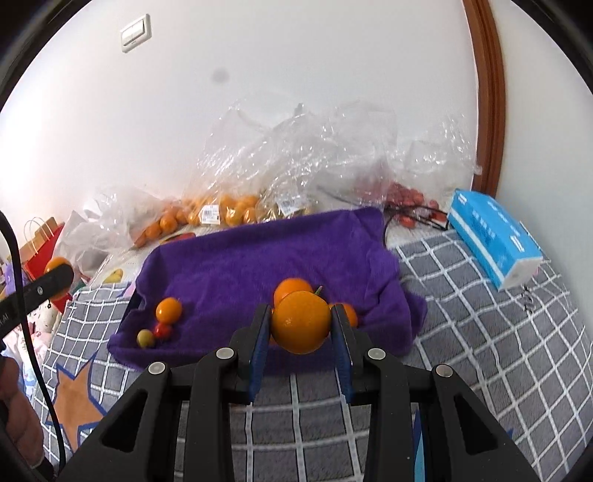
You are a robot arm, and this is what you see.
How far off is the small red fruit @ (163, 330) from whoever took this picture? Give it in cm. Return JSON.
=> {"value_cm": 21.9}
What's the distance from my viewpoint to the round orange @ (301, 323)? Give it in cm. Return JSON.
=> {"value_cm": 10.3}
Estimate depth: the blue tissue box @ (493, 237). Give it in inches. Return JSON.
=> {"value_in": 8.3}
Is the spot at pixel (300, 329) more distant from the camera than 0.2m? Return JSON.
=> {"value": false}
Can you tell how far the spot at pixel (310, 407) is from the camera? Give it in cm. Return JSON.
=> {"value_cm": 16.5}
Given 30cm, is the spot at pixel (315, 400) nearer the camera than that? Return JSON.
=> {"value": true}
